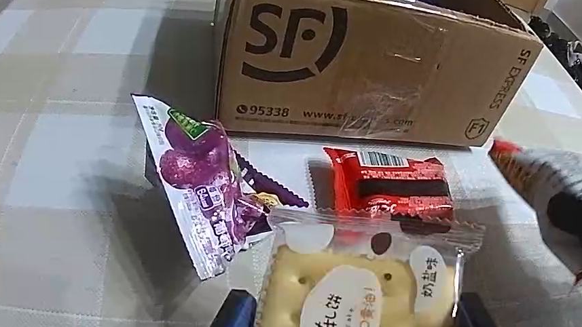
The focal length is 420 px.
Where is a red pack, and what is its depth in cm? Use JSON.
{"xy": [374, 183], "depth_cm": 24.8}
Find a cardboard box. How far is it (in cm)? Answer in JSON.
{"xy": [322, 54], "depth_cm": 23.5}
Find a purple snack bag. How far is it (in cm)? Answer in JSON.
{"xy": [216, 214], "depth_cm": 18.3}
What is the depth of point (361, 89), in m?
0.262
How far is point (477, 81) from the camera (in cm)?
27.5
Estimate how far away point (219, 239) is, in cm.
17.9
